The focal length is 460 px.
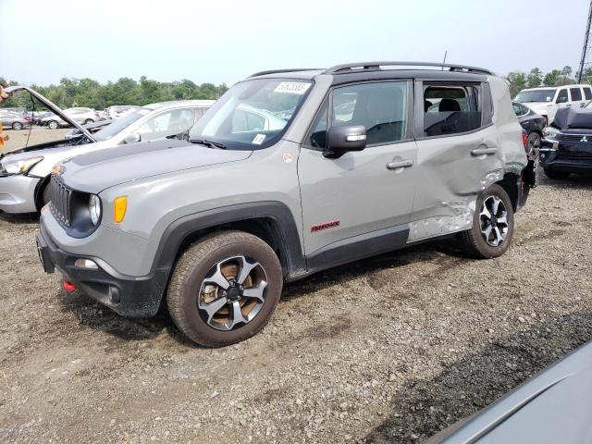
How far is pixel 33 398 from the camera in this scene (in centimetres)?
270

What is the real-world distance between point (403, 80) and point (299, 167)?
4.38 feet

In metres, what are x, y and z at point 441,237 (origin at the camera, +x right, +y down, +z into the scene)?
(1.35, 0.14, 4.25)

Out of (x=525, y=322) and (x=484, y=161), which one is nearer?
(x=525, y=322)

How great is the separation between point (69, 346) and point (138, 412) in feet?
3.31

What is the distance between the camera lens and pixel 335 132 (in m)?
3.17

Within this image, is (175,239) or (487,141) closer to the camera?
(175,239)

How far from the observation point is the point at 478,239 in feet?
14.6

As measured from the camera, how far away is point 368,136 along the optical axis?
3592 mm

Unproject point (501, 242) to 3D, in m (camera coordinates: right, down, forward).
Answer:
(2.10, 0.21, 4.68)

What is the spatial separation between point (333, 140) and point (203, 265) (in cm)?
123

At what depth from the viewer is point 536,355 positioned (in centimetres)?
297

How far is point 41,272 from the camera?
462 centimetres

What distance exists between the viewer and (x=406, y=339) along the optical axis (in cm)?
323

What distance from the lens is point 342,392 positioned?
8.77 ft

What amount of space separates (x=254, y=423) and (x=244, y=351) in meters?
0.72

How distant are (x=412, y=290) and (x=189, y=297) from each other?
2.04m

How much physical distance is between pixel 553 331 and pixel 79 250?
128 inches

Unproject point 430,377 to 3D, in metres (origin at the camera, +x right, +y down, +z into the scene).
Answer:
(0.82, 0.95, 2.79)

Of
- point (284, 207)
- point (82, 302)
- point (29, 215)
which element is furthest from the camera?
point (29, 215)

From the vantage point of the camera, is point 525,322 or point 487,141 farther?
point 487,141

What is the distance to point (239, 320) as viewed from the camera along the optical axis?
3113mm

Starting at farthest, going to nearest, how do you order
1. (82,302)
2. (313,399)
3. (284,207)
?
(82,302)
(284,207)
(313,399)
